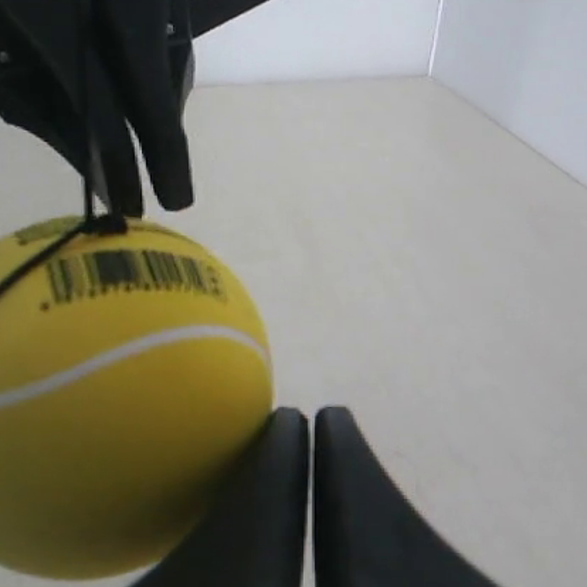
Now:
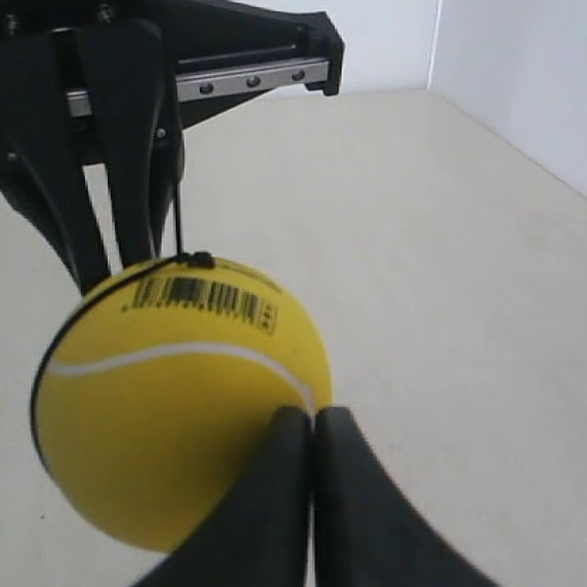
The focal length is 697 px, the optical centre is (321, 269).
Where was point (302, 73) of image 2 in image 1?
moved
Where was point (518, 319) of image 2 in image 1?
[525, 319]
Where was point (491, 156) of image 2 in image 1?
[494, 147]
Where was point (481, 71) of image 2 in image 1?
[485, 59]
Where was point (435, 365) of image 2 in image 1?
[441, 366]
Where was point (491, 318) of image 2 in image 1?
[497, 317]
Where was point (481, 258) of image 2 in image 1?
[486, 254]
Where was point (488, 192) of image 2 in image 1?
[492, 184]
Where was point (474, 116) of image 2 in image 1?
[476, 105]
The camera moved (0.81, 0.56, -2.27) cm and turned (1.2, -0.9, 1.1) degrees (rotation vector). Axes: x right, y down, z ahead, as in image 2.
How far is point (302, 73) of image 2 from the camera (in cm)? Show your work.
Same point in image 1: it moved, so can't triangulate
Depth: about 22.0 cm
